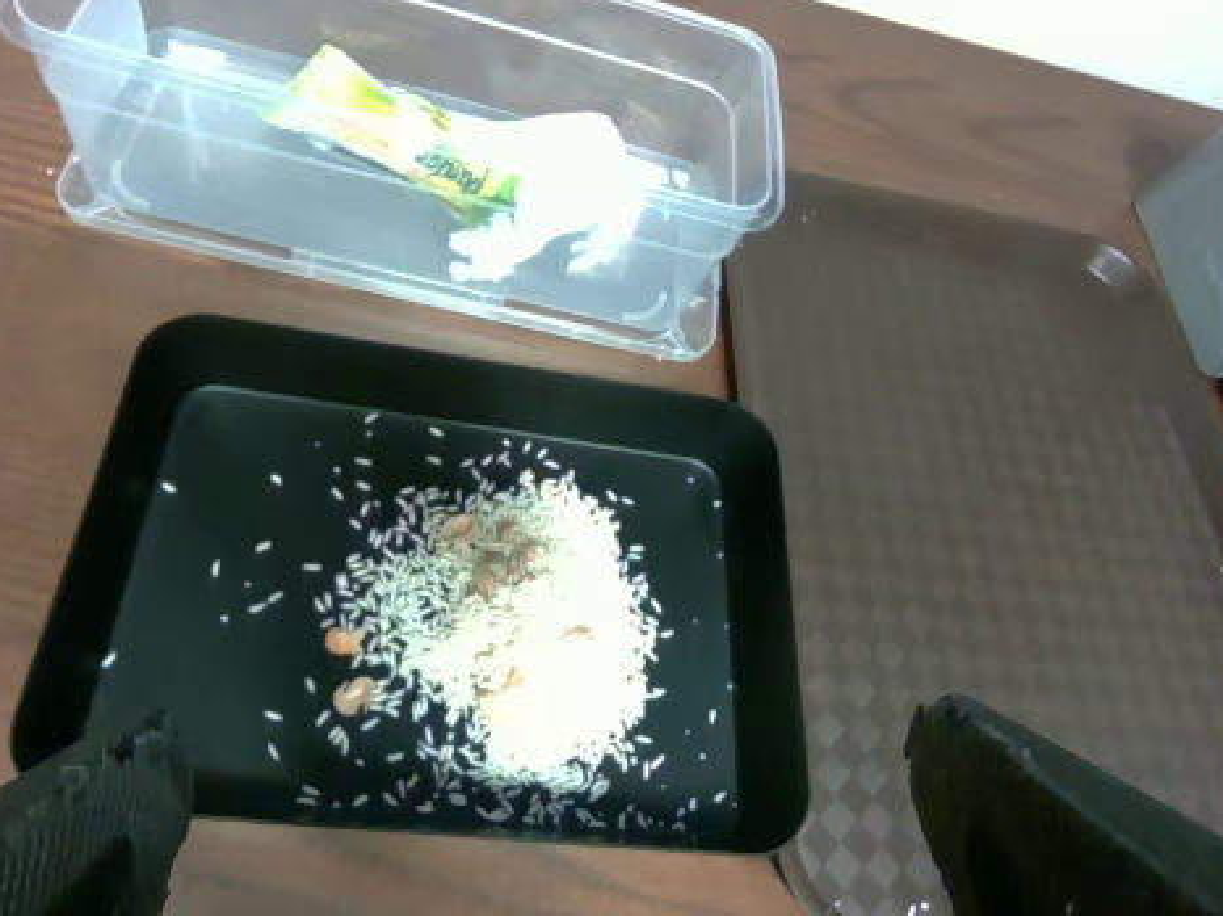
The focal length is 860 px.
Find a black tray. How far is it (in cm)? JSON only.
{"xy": [253, 395], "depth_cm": 37.1}
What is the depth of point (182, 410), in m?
0.361
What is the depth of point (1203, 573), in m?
0.446
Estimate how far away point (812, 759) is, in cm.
35.1
